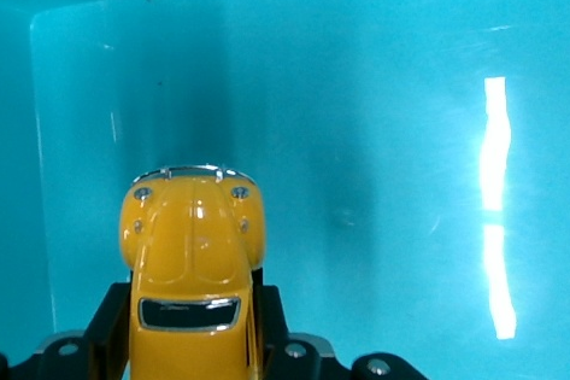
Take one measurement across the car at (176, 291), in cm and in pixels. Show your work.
Real span ≈ 3.6 cm
Endpoints: (131, 291), (253, 291)
Span in the image = 253 − 131 = 122 px
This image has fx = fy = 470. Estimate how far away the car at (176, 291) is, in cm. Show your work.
Distance from the camera = focal length × real span / span in the image = 470 × 3.6 / 122 = 13.9 cm
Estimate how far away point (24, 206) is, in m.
0.224
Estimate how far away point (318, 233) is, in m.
0.198
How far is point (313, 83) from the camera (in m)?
0.196
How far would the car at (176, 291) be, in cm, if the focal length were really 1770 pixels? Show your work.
Distance from the camera = focal length × real span / span in the image = 1770 × 3.6 / 122 = 52.2 cm
